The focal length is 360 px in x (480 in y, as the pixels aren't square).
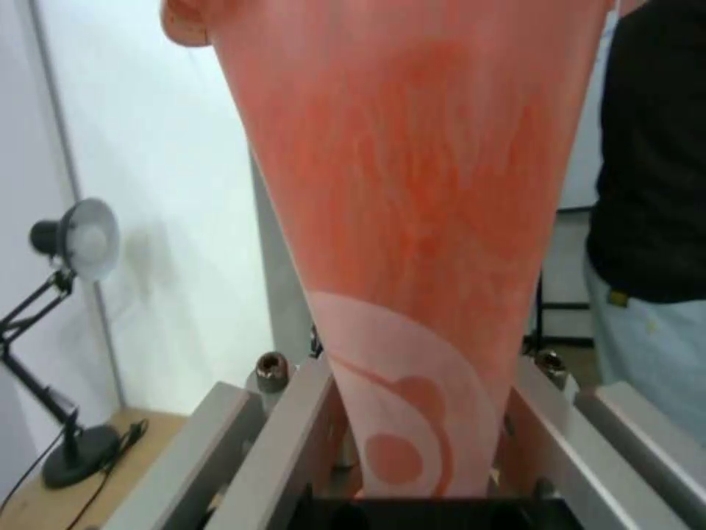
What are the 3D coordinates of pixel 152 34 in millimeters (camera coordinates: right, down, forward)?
(-399, -347, 688)

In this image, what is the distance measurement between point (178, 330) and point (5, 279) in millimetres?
561

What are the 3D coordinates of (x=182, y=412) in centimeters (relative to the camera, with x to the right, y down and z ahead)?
(-44.2, 27.3, 90.3)

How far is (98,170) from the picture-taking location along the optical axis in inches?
32.39

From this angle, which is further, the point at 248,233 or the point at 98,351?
the point at 98,351

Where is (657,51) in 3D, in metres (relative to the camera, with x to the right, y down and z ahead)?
(0.640, -0.349, 0.747)

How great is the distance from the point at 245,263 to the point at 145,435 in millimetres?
421

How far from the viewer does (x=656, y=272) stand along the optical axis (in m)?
0.82

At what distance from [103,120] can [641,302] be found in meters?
1.30

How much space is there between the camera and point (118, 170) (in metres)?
0.80

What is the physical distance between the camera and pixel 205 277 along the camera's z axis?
2.582ft

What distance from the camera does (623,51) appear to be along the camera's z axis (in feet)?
2.59

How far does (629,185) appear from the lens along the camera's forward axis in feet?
2.74

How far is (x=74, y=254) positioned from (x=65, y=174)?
0.981 feet

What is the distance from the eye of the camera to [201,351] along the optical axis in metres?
0.84

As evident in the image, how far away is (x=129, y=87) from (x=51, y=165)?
287 mm

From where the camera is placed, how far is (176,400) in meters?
0.91

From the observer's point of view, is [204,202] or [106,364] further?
[106,364]

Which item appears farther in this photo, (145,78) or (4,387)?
(4,387)

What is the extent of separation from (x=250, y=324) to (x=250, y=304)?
0.117ft

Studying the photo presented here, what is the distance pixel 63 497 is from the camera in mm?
699
